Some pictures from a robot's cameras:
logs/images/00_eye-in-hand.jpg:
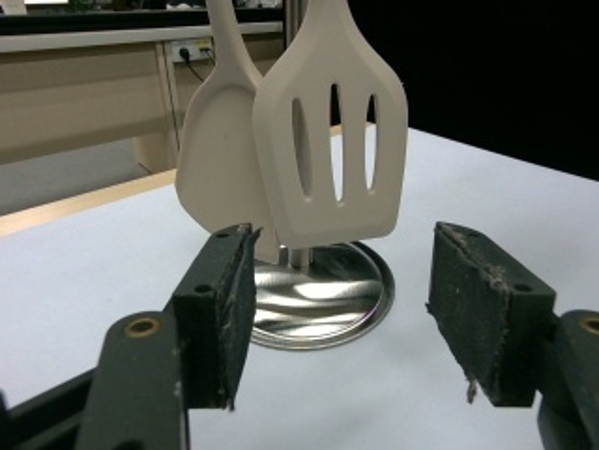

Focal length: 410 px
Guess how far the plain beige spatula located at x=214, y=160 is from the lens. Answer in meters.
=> 0.227m
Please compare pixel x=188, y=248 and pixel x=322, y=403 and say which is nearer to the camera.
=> pixel x=322, y=403
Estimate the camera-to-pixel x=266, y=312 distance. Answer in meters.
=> 0.282m
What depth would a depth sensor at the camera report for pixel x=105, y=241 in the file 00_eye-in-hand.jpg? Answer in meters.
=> 0.372m
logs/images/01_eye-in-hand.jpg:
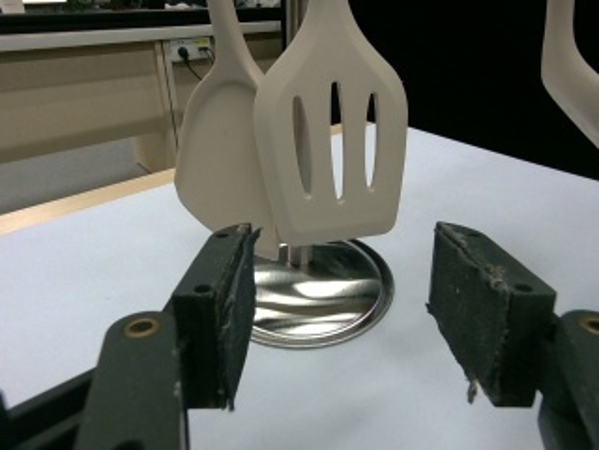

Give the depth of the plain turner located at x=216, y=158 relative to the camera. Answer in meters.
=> 0.221m
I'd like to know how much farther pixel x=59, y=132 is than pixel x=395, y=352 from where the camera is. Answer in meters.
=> 1.036m
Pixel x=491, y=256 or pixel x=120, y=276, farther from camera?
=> pixel x=120, y=276
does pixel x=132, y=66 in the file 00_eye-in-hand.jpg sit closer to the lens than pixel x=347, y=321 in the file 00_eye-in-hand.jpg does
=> no
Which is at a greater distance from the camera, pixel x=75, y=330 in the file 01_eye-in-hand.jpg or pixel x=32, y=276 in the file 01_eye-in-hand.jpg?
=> pixel x=32, y=276 in the file 01_eye-in-hand.jpg
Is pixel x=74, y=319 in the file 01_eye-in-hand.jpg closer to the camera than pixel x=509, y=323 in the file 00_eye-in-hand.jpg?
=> no
